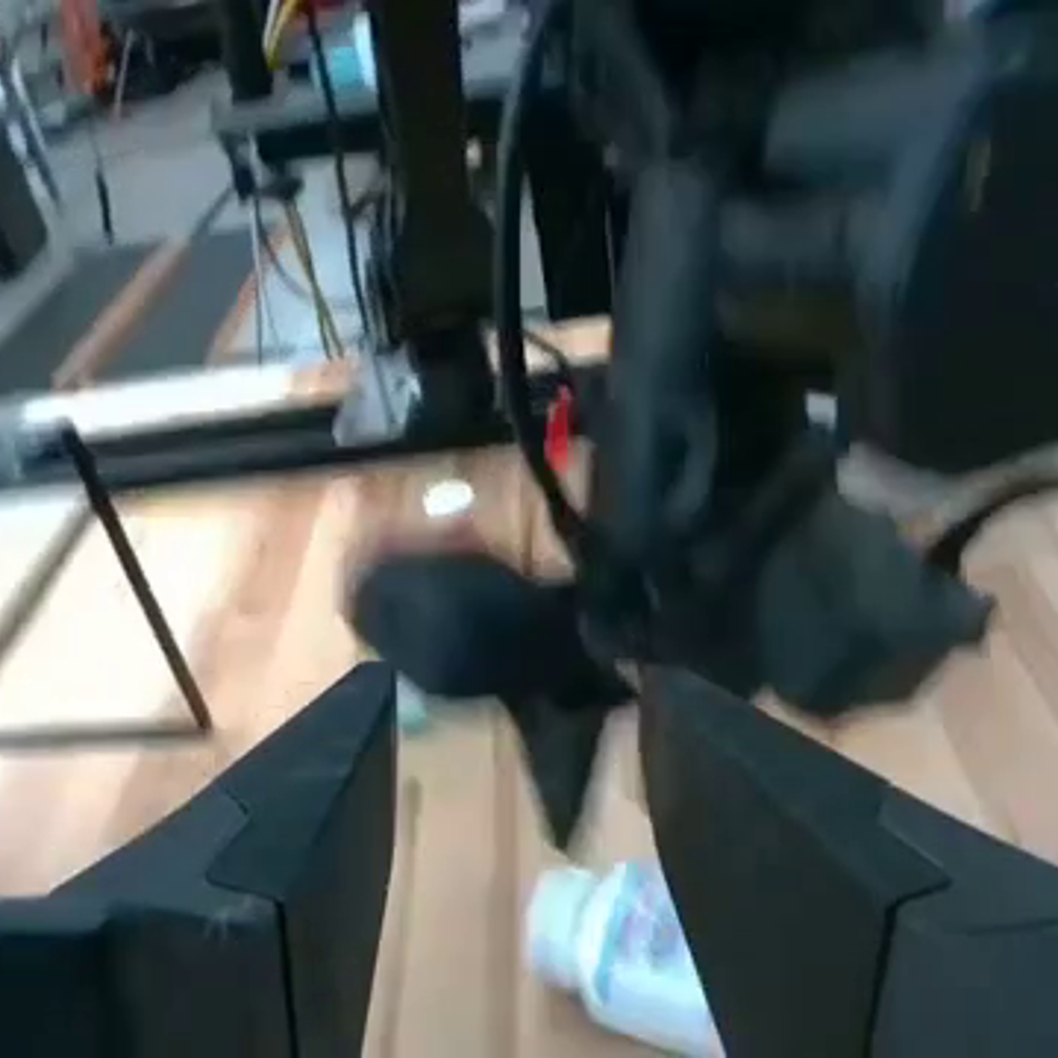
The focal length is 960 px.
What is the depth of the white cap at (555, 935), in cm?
31.7
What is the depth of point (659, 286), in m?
0.223
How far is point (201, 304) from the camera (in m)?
3.465
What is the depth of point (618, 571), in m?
0.248
